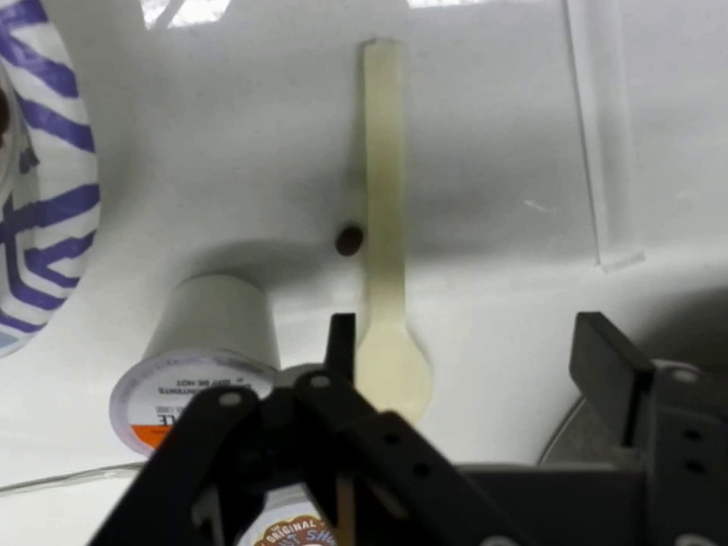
viewer distance to the single brown bean at pixel (349, 241): 18 cm.
the flat pale wooden spoon at pixel (385, 228) camera depth: 18 cm.
depth reading for the point at (283, 408): 12 cm.
